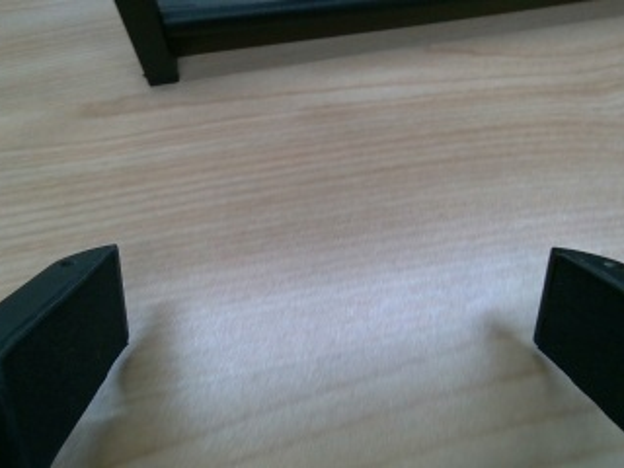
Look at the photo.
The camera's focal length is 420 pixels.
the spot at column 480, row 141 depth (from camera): 13 cm.
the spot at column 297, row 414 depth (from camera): 9 cm.
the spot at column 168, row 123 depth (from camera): 13 cm.
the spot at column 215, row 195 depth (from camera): 12 cm.
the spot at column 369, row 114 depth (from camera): 13 cm.
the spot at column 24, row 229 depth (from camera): 11 cm.
